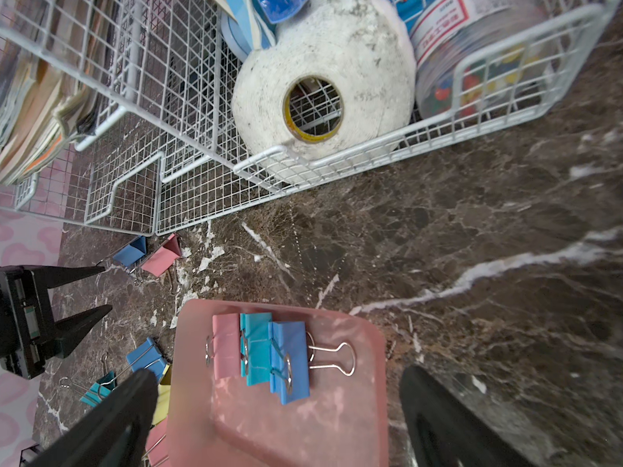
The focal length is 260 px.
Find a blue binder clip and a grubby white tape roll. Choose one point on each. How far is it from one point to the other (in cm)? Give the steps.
Blue binder clip: pixel (253, 322), depth ≈ 21.8 cm
Grubby white tape roll: pixel (357, 46), depth ≈ 14.4 cm
Difference across the image ≈ 17.7 cm
Depth difference = 21.8 − 14.4 = 7.4 cm
Straight-line distance = √(difference across the image² + depth difference²) = √(17.7² + 7.4²) = 19.2 cm
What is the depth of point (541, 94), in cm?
13.5
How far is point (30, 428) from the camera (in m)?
0.542
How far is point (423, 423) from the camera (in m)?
0.083
